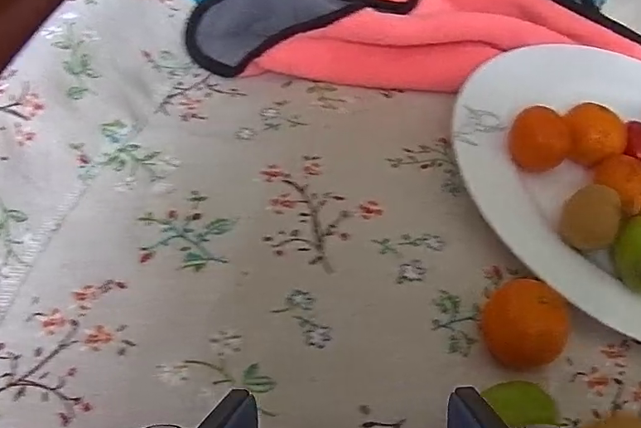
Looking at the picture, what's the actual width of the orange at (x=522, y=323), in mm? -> That'd be about 33 mm.
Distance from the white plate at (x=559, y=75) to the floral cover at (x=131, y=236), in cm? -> Around 24.0 cm.
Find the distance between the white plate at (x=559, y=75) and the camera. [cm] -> The camera is 32.3 cm from the white plate at (x=559, y=75).
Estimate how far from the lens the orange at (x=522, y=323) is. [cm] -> 20.6 cm, roughly.
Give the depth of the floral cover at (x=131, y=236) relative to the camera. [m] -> Depth: 0.238 m.
